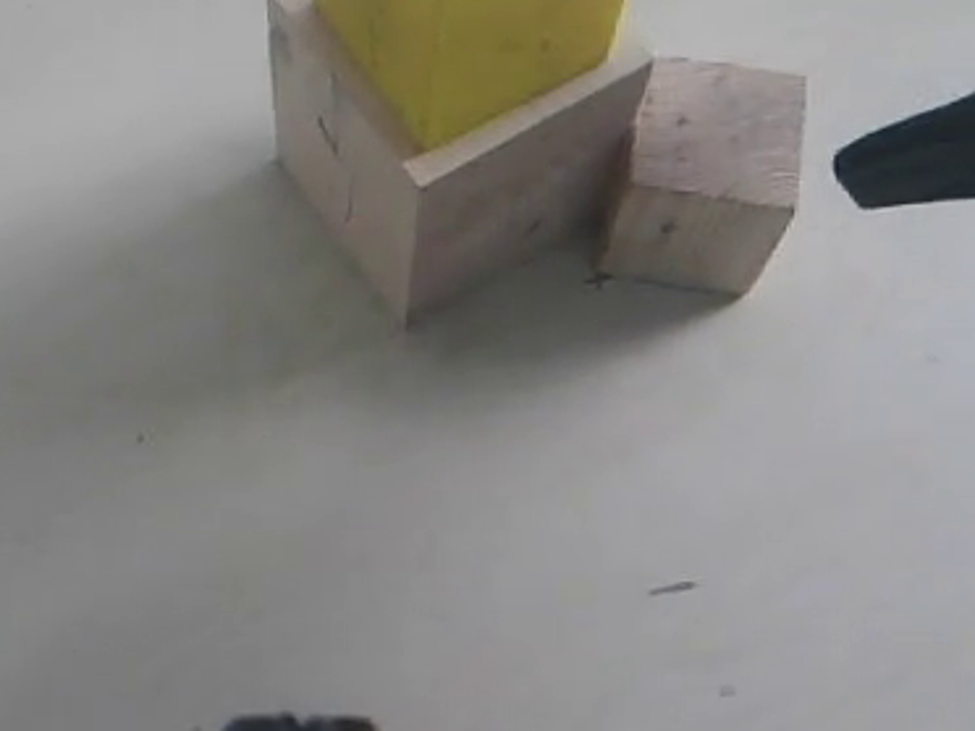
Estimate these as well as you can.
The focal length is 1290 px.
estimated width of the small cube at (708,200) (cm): 4.8
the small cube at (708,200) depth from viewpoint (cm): 37.5
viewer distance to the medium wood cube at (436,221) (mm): 364
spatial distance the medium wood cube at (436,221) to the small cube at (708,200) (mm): 81
